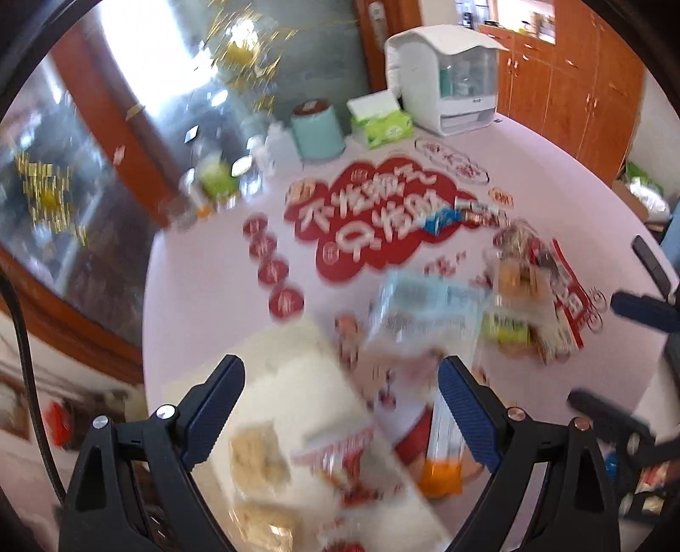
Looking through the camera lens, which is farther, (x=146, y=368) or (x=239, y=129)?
(x=239, y=129)

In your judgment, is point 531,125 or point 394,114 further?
point 531,125

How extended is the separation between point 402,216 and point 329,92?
1.364ft

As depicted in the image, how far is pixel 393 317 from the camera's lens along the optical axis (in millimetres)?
303

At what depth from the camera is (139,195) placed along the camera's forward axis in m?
0.472

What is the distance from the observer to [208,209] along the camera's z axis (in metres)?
0.535

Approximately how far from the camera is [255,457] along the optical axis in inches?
9.43

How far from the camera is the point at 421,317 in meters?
0.295

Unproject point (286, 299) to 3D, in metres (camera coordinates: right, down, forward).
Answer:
(-0.077, 0.018, 0.381)

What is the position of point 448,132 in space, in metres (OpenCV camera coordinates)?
(0.277, -0.393, 0.532)

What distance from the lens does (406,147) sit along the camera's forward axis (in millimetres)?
539

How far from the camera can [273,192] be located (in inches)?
21.17

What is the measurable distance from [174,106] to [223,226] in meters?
0.325

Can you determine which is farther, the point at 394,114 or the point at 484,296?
the point at 394,114

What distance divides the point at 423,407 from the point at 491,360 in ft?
0.339

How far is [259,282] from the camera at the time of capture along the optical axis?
16.09 inches

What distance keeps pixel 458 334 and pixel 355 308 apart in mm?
143
